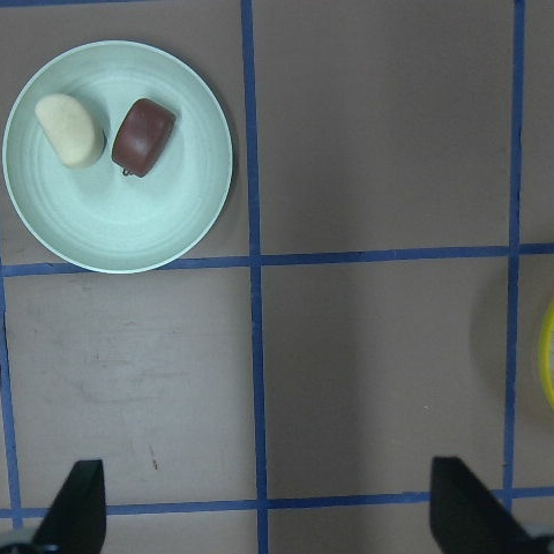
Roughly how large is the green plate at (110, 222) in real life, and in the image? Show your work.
True size: about 19.9 cm
Edge pixels: (117, 42), (117, 272)
Size in the image = 272 - 42 = 230 px
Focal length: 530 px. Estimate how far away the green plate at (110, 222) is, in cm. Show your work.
Distance = focal length * true size / size in the image = 530 * 19.9 / 230 = 45.9 cm
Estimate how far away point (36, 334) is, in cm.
50.8
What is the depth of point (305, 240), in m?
0.500
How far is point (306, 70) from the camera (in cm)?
48.4
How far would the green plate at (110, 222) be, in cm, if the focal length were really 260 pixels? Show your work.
Distance = focal length * true size / size in the image = 260 * 19.9 / 230 = 22.5 cm
